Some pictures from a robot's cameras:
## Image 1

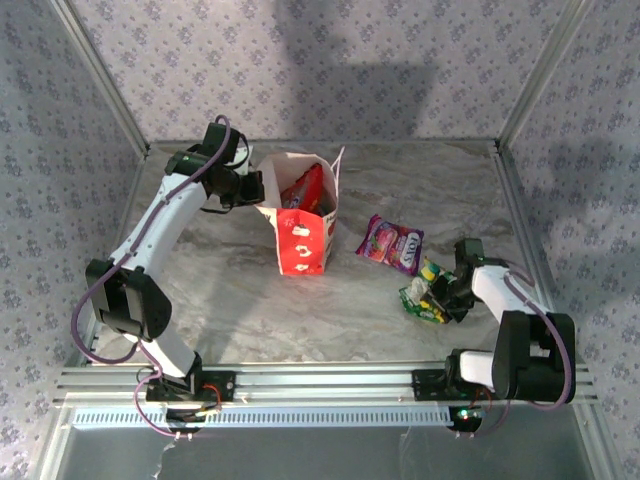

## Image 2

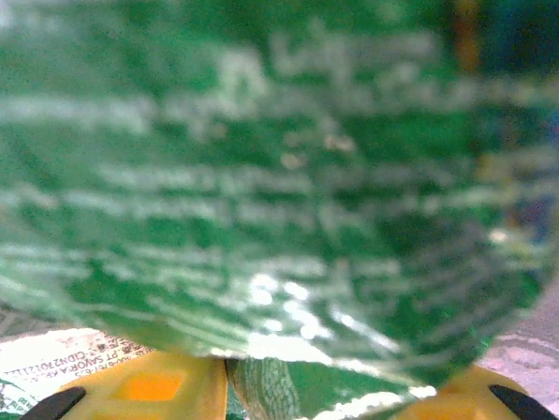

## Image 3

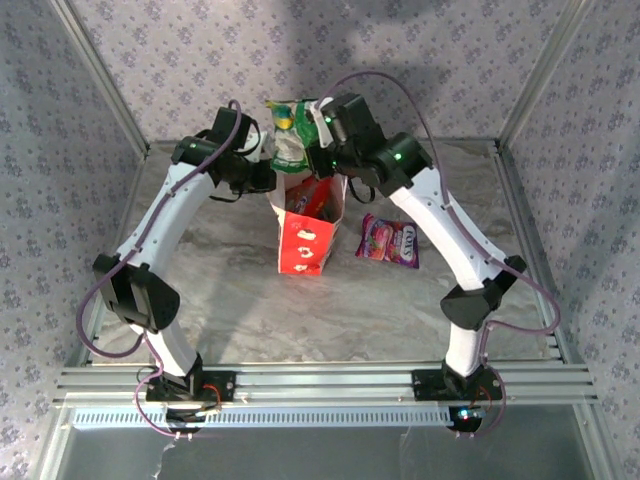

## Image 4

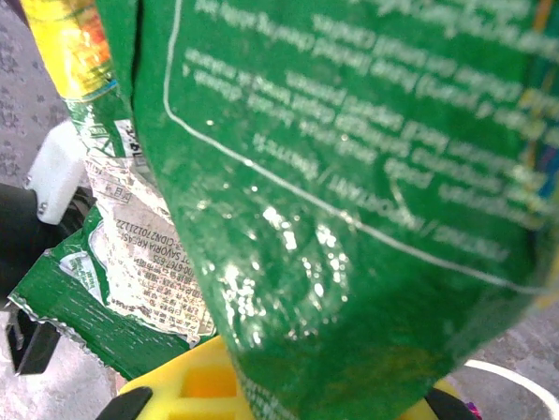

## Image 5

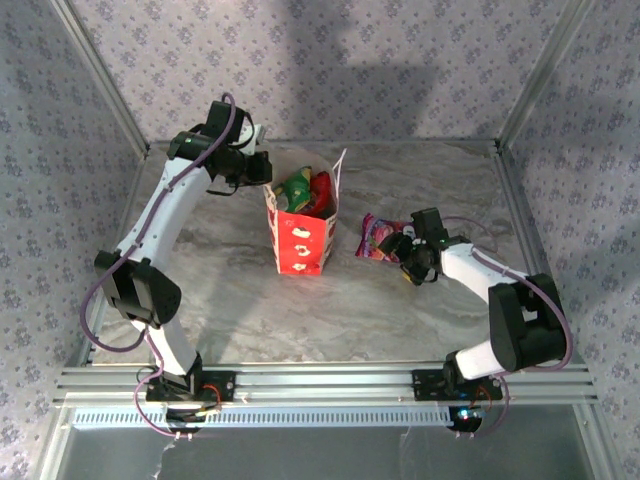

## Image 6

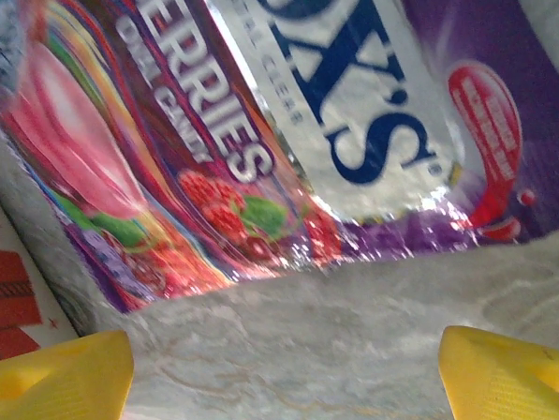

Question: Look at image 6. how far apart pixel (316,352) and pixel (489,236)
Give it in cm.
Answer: 7.9

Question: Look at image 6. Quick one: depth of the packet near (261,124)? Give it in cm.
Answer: 8.0

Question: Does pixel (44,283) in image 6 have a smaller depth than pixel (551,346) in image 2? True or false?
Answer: False

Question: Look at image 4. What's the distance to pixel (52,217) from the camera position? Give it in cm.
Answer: 16.4

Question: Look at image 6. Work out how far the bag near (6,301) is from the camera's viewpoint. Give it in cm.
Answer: 19.1

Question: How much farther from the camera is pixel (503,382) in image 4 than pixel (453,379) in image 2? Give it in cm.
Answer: 34.3

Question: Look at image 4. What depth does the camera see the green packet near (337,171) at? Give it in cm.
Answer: 4.6

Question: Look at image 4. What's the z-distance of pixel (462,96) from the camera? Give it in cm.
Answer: 4.0

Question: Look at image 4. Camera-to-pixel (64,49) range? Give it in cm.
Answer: 6.5

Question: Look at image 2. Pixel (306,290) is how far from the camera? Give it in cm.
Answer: 5.4

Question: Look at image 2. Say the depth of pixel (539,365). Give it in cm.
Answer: 7.9

